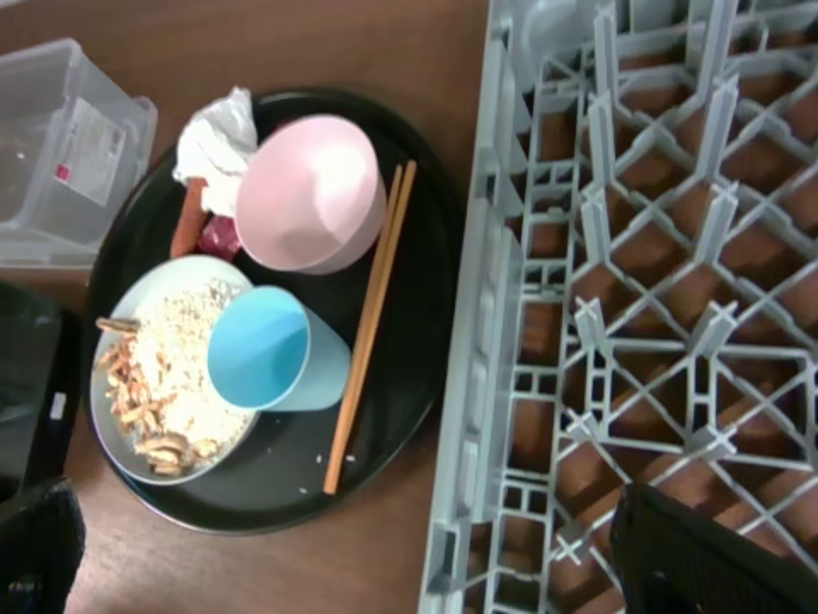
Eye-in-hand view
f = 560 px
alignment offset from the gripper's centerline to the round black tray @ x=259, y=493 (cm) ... left by 6, then down by 22
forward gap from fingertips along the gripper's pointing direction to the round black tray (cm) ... 24
